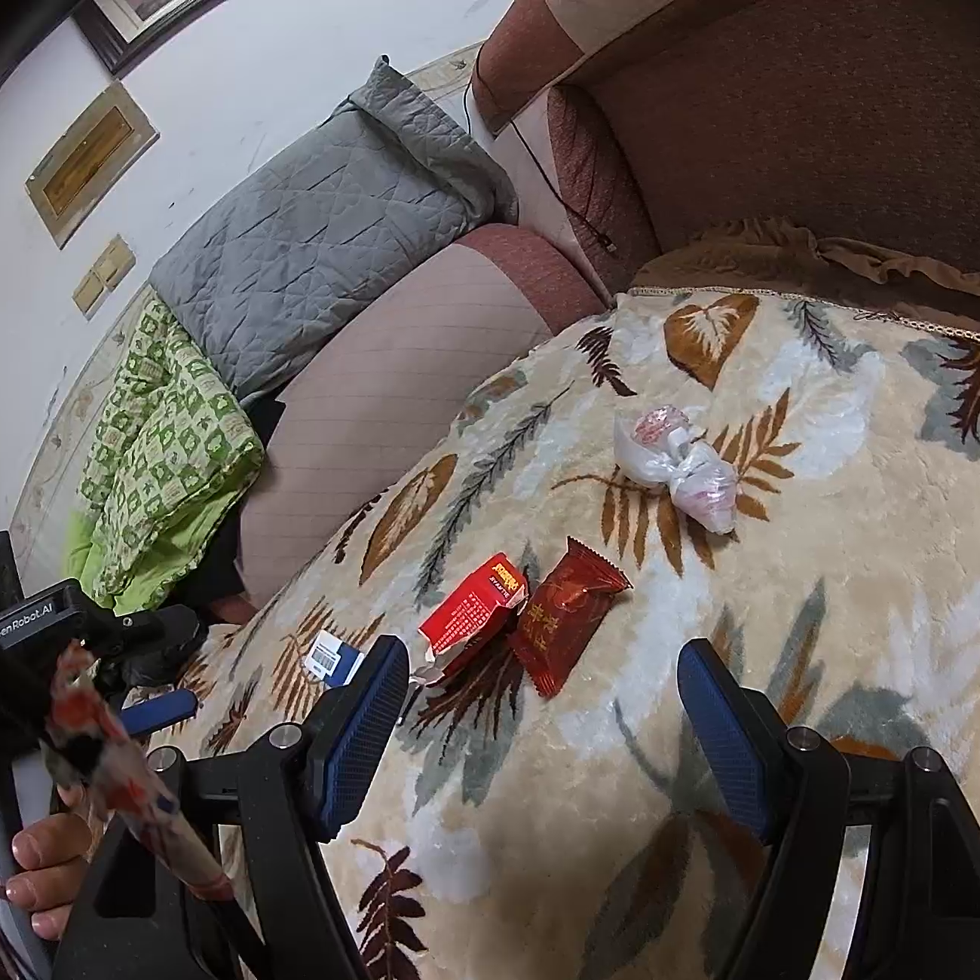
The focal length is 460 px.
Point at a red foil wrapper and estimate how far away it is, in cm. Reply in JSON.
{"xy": [573, 600], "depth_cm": 22.4}
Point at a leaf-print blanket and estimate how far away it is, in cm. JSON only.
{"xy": [929, 566], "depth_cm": 14.1}
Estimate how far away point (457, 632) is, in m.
0.28
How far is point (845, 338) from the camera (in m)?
0.26
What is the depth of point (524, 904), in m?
0.15
